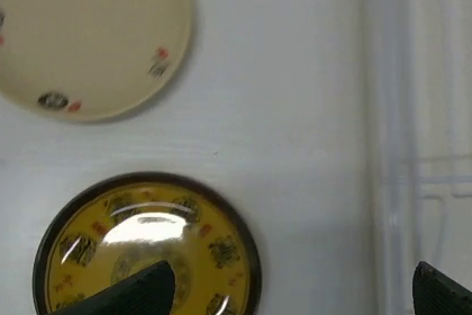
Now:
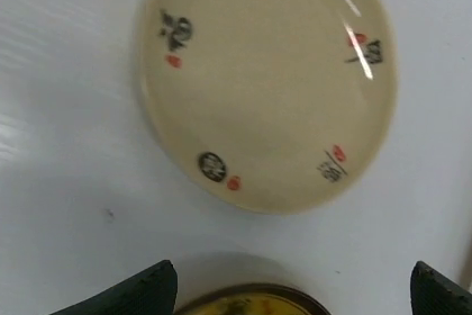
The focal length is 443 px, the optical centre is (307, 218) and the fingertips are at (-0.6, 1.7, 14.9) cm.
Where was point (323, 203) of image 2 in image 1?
[157, 91]
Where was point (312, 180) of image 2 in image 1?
[144, 80]
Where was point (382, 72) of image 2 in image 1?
out of view
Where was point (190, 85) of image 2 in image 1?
[18, 51]
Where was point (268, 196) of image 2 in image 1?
[108, 104]
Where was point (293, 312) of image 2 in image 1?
[177, 194]
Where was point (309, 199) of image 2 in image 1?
[145, 94]
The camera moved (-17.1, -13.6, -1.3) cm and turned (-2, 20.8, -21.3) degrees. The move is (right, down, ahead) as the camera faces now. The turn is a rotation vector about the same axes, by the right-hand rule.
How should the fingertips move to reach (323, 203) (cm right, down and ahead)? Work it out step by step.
Same point in image 1: (157, 91)
Lens distortion: small
Corrected for the turn = (157, 91) rotated by (2, -20.8, 21.3) degrees = (22, -42)
Parallax in x = 22 - 323 = -301 px
Pixels from centre = 22 - 307 = -285 px
Depth = (focal length * move right - pixels from centre * move ahead) / parallax = (443 * (-17.1) - (-285) * (-1.3)) / (-301) = (-7575.3 - 370.5) / (-301) = -7945.8 / (-301) = 26.4 cm
Right of the camera = (x - centre x) * depth / focal length = (323 - 307) * 26.4 / 443 = 1.0 cm
Down from the camera = (y - centre y) * depth / focal length = (203 - 218) * 26.4 / 443 = -0.9 cm
Offset = (right, down, depth) - fingertips = (1.0, -0.9, 26.4) - (-0.6, 1.7, 14.9) = (1.6, -2.6, 11.5) cm
Between the fingers? no
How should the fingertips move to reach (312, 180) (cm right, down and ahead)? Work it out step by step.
Same point in image 1: (144, 80)
Lens distortion: small
Corrected for the turn = (144, 80) rotated by (2, -20.8, 21.3) degrees = (10, -64)
Parallax in x = 10 - 312 = -302 px
Pixels from centre = 10 - 307 = -297 px
Depth = (focal length * move right - pixels from centre * move ahead) / parallax = (443 * (-17.1) - (-297) * (-1.3)) / (-302) = (-7575.3 - 386.1) / (-302) = -7961.4 / (-302) = 26.4 cm
Right of the camera = (x - centre x) * depth / focal length = (312 - 307) * 26.4 / 443 = 0.3 cm
Down from the camera = (y - centre y) * depth / focal length = (180 - 218) * 26.4 / 443 = -2.3 cm
Offset = (right, down, depth) - fingertips = (0.3, -2.3, 26.4) - (-0.6, 1.7, 14.9) = (0.9, -4.0, 11.5) cm
Between the fingers? no
